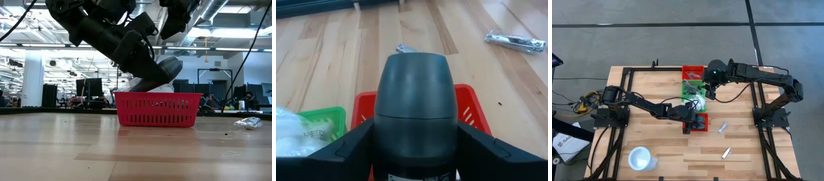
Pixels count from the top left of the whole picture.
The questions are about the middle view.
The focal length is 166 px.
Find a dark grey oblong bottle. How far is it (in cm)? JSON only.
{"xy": [415, 104], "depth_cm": 7.7}
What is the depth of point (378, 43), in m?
0.309
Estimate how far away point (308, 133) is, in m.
0.134
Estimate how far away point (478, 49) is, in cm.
27.0
